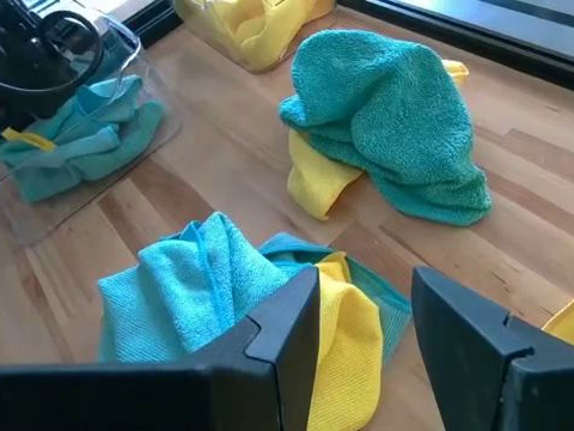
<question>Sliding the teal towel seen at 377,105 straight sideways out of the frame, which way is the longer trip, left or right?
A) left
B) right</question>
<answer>A</answer>
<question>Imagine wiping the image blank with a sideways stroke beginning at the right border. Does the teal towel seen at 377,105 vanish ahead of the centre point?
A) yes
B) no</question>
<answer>A</answer>
